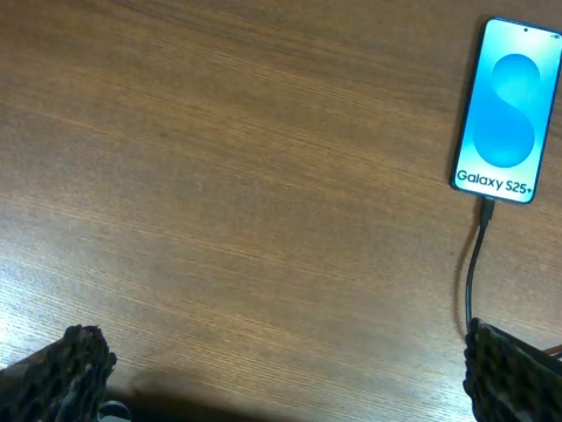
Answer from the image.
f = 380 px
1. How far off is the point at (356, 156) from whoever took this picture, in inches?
13.1 in from the camera.
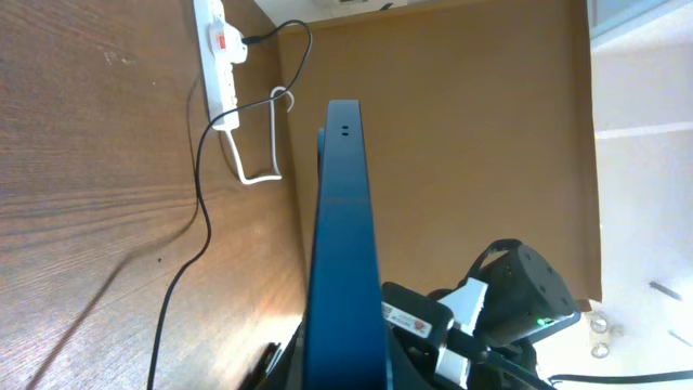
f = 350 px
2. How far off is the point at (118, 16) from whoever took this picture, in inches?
14.4 in from the camera.
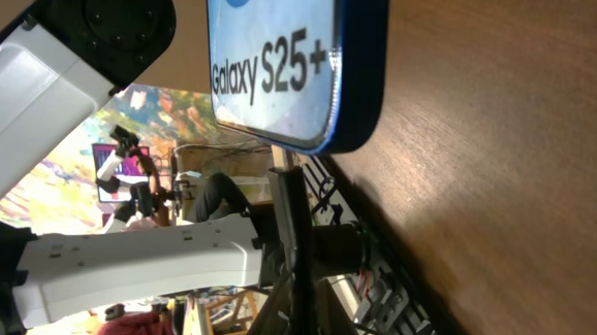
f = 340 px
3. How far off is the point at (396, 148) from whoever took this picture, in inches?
15.9 in from the camera.
